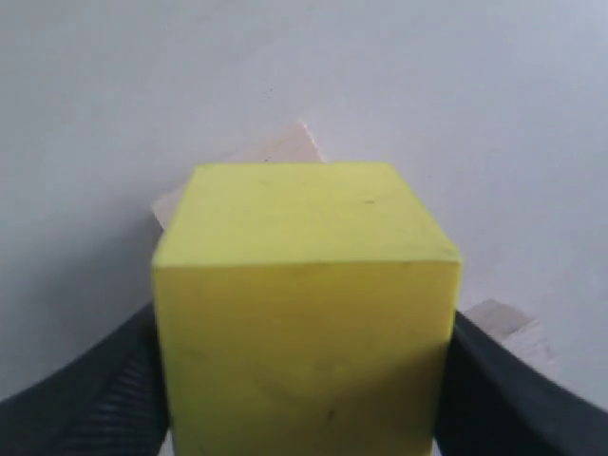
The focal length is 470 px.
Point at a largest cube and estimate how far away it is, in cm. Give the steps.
Location: (307, 279)
Edges: (157, 309), (453, 309)
Size in pixels = 453 - 157 = 296 px
True size ~ 5.3 cm
Distance from the camera = focal length * true size / size in pixels = 470 * 5.3 / 296 = 8.4 cm
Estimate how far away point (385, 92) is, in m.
0.296
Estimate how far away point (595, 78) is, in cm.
31.0
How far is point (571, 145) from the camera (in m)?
0.312
